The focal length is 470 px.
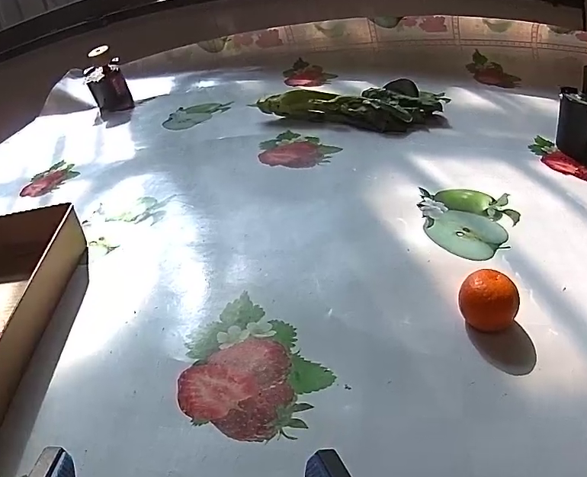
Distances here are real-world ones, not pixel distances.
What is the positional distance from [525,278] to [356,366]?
12.8 centimetres

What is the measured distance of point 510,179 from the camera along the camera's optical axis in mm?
364

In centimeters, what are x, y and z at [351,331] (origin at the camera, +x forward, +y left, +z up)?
(23.8, -3.1, -4.7)

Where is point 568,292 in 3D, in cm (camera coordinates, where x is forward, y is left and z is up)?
(25.0, -17.0, -2.3)

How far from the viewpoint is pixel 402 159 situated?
401mm

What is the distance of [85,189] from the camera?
42.4 centimetres

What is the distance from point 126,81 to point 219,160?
1.179 ft

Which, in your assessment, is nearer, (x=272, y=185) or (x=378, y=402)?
(x=378, y=402)

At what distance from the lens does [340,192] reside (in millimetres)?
358

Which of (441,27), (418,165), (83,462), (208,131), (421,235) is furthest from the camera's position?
(441,27)

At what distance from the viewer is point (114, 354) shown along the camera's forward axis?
0.236m

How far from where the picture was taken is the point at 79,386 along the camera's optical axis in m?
0.219

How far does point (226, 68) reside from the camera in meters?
0.692

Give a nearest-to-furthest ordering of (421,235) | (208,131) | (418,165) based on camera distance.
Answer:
(421,235)
(418,165)
(208,131)

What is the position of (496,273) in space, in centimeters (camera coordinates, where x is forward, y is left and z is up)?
(23.2, -10.8, -1.3)

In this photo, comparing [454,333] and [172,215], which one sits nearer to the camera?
[454,333]

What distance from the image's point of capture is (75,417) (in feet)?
0.659

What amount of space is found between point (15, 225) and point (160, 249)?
0.125 metres

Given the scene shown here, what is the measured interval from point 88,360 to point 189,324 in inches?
2.40

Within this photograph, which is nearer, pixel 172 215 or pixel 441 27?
pixel 172 215

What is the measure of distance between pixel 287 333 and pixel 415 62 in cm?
53.3

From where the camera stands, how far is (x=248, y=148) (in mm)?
449

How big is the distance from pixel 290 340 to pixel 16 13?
1.821 m
